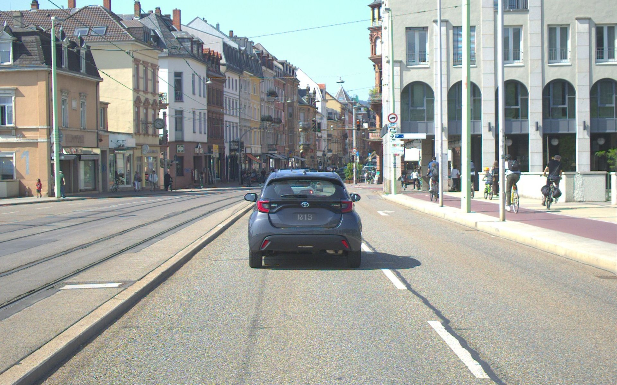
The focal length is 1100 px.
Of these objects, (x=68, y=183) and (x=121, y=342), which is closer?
(x=121, y=342)

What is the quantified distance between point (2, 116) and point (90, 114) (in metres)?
7.46

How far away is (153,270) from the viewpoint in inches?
614

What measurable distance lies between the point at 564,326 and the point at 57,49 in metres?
63.2

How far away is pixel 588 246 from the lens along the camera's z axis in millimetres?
19133

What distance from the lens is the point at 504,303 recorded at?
1261 cm

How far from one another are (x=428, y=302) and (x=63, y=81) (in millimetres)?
55431

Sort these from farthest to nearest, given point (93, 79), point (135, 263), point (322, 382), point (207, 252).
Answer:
point (93, 79) > point (207, 252) > point (135, 263) > point (322, 382)

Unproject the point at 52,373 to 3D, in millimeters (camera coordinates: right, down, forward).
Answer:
(-1833, 1328, 7963)

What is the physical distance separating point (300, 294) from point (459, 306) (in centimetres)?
207

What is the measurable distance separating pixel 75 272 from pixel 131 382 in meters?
8.03

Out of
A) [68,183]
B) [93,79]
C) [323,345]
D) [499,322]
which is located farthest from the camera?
[93,79]

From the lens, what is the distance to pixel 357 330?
34.1 ft

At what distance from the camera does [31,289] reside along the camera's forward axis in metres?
13.5

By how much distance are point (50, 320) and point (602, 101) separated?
59.9 metres

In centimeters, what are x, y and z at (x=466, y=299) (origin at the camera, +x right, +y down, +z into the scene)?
(186, 128, 1281)

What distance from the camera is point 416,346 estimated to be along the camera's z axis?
9.45 m

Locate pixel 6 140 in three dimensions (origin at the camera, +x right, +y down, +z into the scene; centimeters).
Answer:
(-1905, -306, 6987)

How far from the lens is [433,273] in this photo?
16172 millimetres

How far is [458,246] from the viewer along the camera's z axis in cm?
2211

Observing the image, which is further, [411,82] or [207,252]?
[411,82]

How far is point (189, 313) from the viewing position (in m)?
11.6

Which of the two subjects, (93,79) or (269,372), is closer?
(269,372)
